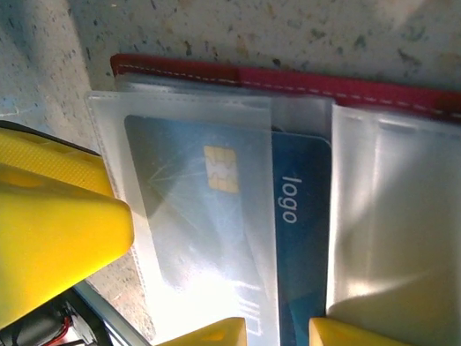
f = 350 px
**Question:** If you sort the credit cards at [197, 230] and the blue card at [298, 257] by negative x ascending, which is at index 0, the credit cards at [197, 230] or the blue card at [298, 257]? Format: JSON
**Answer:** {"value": "the blue card"}

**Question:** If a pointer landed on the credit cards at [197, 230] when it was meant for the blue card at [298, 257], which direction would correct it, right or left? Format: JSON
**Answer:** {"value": "right"}

